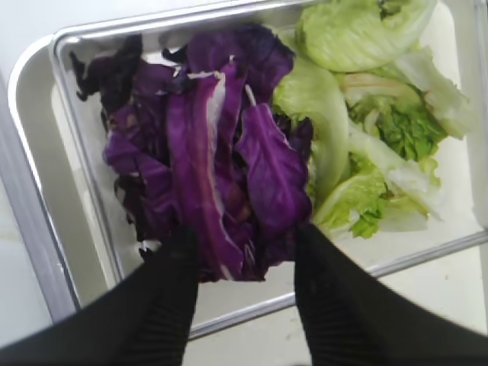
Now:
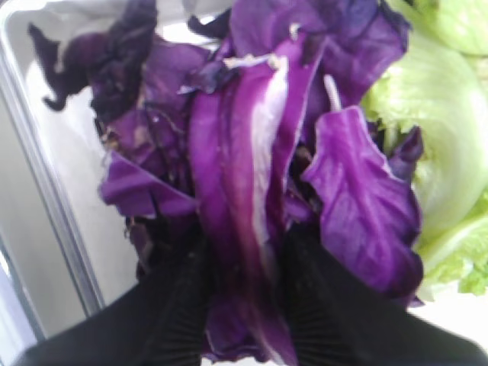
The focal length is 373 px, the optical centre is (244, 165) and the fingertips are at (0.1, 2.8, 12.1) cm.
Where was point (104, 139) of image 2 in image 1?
[107, 123]
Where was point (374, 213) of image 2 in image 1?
[280, 172]
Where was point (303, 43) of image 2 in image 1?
[236, 66]
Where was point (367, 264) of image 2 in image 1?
[278, 206]
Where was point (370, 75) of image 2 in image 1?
[272, 83]
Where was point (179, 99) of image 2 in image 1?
[155, 97]
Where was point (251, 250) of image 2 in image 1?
[207, 190]
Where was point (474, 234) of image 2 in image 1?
[351, 189]
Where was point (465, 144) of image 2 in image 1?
[333, 125]
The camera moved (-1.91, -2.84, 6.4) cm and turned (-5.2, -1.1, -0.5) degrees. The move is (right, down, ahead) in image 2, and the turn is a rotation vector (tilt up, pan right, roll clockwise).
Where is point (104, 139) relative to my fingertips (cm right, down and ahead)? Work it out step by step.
Match in image 1: (107, 123)
Lens distortion: small
With the camera's turn undone = (107, 123) rotated by (5.2, 1.1, 0.5) degrees = (114, 87)
Disparity in y = 87 - 139 = -52 px
Pixels from centre = 87 - 165 = -78 px
Depth = (focal length · move down - pixels from centre · move ahead) / disparity = (373 · (-2.84) - (-78) · 6.4) / (-52) = (-1059.32 - (-499.2)) / (-52) = -560.12 / (-52) = 10.8 cm
Right of the camera = (x - centre x) · depth / focal length = (104 - 244) · 10.8 / 373 = -4.1 cm
Down from the camera = (y - centre y) · depth / focal length = (139 - 165) · 10.8 / 373 = -0.8 cm
Offset = (right, down, depth) - fingertips = (-4.1, -0.8, 10.8) - (0.1, 2.8, 12.1) = (-4.2, -3.6, -1.3) cm
Between the fingers? no
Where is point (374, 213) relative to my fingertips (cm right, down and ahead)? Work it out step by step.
Match in image 1: (280, 172)
Lens distortion: small
With the camera's turn undone = (280, 172) rotated by (5.2, 1.1, 0.5) degrees = (287, 138)
Disparity in x = 287 - 374 = -87 px
Pixels from centre = 287 - 244 = 43 px
Depth = (focal length · move right - pixels from centre · move ahead) / disparity = (373 · (-1.91) - 43 · 6.4) / (-87) = (-712.43 - 275.2) / (-87) = -987.63 / (-87) = 11.4 cm
Right of the camera = (x - centre x) · depth / focal length = (374 - 244) · 11.4 / 373 = 4.0 cm
Down from the camera = (y - centre y) · depth / focal length = (213 - 165) · 11.4 / 373 = 1.5 cm
Offset = (right, down, depth) - fingertips = (4.0, 1.5, 11.4) - (0.1, 2.8, 12.1) = (3.9, -1.3, -0.7) cm
Between the fingers? maybe
